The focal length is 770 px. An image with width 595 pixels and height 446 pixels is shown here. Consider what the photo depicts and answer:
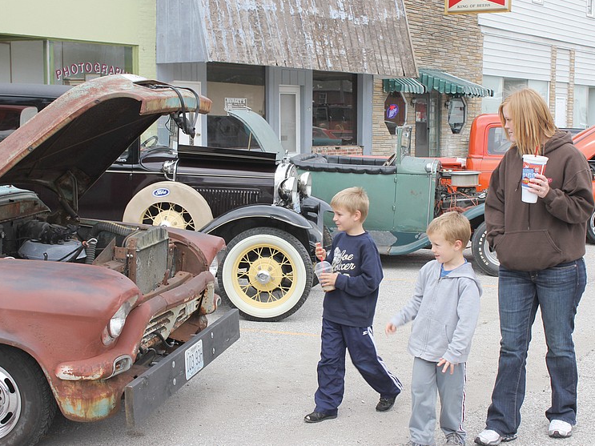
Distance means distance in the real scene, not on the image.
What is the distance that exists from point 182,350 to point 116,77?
4.88 ft

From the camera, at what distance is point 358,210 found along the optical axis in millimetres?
4316

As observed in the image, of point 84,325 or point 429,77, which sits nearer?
point 84,325

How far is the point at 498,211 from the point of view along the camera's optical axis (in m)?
4.10

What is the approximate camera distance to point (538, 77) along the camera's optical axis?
23784 millimetres

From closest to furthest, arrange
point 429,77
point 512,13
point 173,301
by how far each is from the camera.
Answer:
point 173,301 < point 429,77 < point 512,13

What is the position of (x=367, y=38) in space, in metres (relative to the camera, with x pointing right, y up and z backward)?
(1.42, 3.76, -15.66)

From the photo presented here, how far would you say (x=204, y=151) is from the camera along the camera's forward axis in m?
7.55

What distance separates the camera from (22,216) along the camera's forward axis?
4.91 meters

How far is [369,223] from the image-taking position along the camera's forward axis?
9117mm

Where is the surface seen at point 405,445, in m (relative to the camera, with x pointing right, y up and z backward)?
(0.56, -1.15, -3.98)

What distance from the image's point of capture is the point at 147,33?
520 inches

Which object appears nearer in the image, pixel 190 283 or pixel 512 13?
pixel 190 283

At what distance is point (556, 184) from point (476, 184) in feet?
19.1

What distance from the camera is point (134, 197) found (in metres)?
6.92

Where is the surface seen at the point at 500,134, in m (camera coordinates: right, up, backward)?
(3.06, 1.33, -11.61)

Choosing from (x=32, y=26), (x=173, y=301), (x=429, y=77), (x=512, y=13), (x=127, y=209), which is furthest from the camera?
(x=512, y=13)

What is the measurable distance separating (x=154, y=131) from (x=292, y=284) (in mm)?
7494

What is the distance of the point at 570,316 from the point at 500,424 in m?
0.69

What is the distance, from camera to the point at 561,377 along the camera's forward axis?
160 inches

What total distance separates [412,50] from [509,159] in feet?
42.7

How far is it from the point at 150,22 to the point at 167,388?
10.5m

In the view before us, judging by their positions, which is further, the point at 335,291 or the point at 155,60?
the point at 155,60
